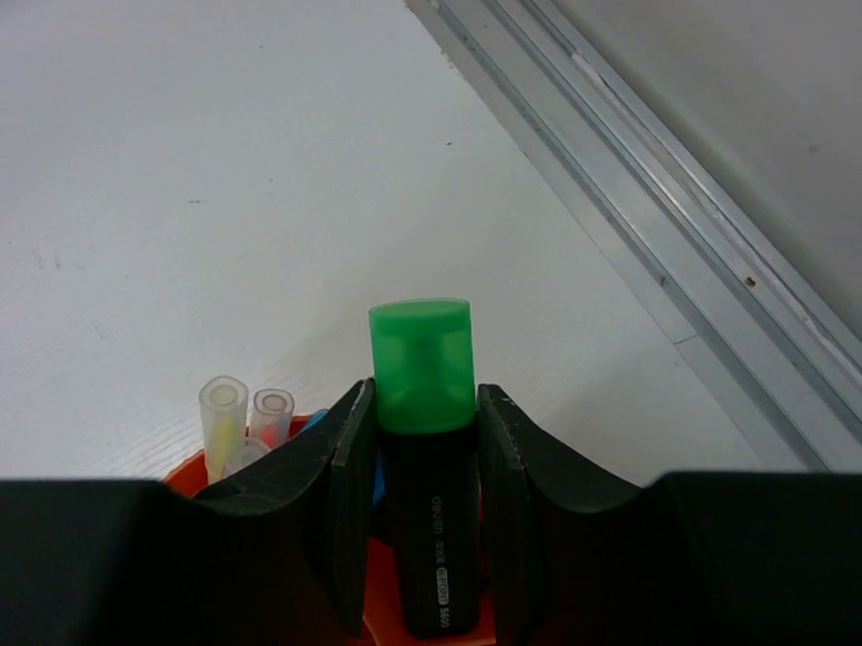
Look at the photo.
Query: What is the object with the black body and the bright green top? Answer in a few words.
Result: A highlighter pen
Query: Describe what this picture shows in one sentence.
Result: Two black gripper fingers are around a black marker with a green cap, above an orange-red container holding other pens, with a pale, lightly marked surface and metal tracks behind.
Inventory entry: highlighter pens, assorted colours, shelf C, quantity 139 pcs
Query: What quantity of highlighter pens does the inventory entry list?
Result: The entry lists 139 pcs of highlighter pens.
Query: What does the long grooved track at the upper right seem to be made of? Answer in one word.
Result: Metal
